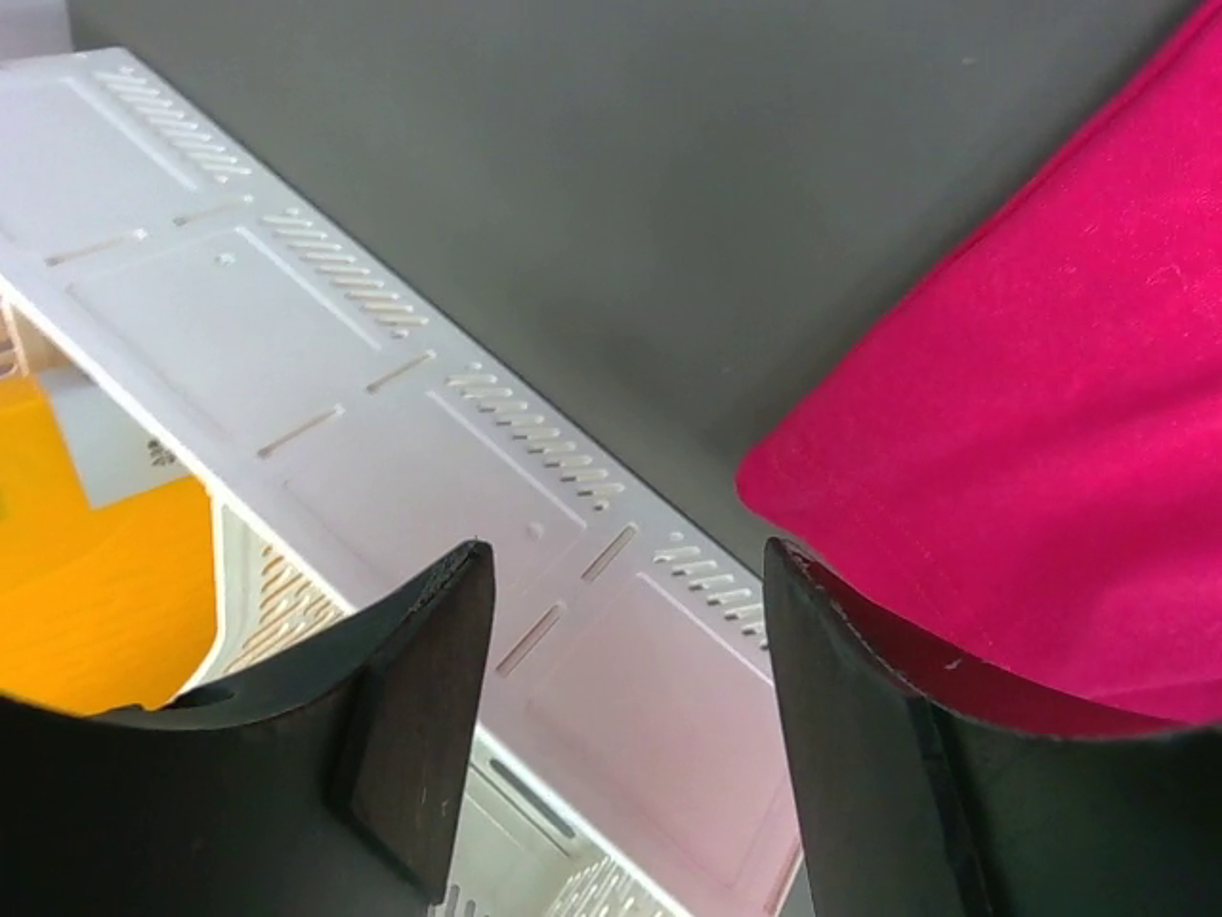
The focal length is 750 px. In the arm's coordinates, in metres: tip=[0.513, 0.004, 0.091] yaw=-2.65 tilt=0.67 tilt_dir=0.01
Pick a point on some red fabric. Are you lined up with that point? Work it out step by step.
Red fabric: pixel (1003, 467)
Going straight down, the gripper lands at: (760, 429)
Offset right in the image: about 0.056 m
Offset up in the image: about 0.009 m, ignoring height (the point only appears below the landing spot because of the viewpoint)
Image right, in the arm's axes = (cos(yaw), sin(yaw)) = (cos(-2.65), sin(-2.65)) = (-0.882, -0.472)
Image up, in the arm's axes = (-sin(yaw), cos(yaw)) = (0.472, -0.882)
Move = offset right * image right + offset up * image up = 0.056 * (-0.882, -0.472) + 0.009 * (0.472, -0.882) = (-0.045, -0.034) m
Goal = tip + move = (0.513, 0.004) + (-0.045, -0.034) = (0.468, -0.030) m
Length of the move = sqrt((-0.045)^2 + (-0.034)^2) = 0.056 m
Lined up (within 0.02 m)? 0.056 >= 0.02, so no
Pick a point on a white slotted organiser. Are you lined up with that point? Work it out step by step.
White slotted organiser: pixel (358, 440)
Going straight down, the gripper lands at: (760, 429)
Offset right in the image: about -0.090 m
Offset up in the image: about -0.005 m
Image right, in the arm's axes = (cos(yaw), sin(yaw)) = (cos(-2.65), sin(-2.65)) = (-0.882, -0.472)
Image up, in the arm's axes = (-sin(yaw), cos(yaw)) = (0.472, -0.882)
Move = offset right * image right + offset up * image up = -0.090 * (-0.882, -0.472) + (-0.005) * (0.472, -0.882) = (0.077, 0.047) m
Goal = tip + move = (0.513, 0.004) + (0.077, 0.047) = (0.590, 0.051) m
Length of the move = sqrt(0.077^2 + 0.047^2) = 0.090 m
Lined up (within 0.02 m)? 0.090 >= 0.02, so no
